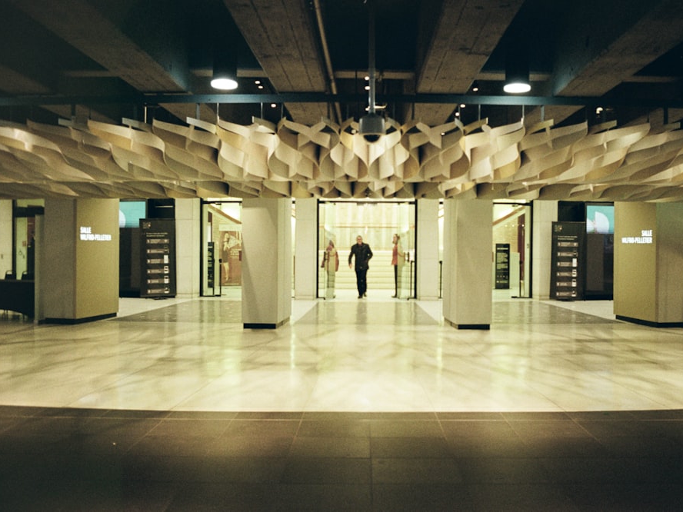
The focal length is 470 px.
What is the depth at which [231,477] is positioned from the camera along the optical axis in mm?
2778

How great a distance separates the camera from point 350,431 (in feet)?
11.4

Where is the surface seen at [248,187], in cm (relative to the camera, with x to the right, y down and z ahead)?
(-136, -99, 686)

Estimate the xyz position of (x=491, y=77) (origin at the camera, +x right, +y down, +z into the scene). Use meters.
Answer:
(1.71, -2.04, 5.27)

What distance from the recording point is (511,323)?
915cm

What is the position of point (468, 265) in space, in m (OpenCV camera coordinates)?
(2.30, 0.17, 8.35)

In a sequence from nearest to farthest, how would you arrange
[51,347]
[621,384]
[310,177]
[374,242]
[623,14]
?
[623,14] → [621,384] → [310,177] → [51,347] → [374,242]

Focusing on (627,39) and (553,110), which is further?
(553,110)

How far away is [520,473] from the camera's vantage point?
280cm

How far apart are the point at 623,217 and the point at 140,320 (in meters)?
9.99

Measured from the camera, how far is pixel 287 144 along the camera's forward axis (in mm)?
5016

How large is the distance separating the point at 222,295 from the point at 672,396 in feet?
40.8

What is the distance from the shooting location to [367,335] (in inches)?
303

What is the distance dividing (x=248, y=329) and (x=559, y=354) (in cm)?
507

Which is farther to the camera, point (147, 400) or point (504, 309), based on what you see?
point (504, 309)

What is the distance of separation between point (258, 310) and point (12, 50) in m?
5.00

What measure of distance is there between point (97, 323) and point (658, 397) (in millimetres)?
8999

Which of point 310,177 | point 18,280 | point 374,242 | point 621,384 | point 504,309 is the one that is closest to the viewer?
point 621,384

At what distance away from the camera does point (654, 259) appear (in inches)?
342

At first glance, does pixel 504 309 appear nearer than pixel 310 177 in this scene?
No

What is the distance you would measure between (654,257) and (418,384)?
262 inches

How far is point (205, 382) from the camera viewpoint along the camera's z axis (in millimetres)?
4865

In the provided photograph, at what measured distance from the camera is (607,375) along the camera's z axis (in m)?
5.09
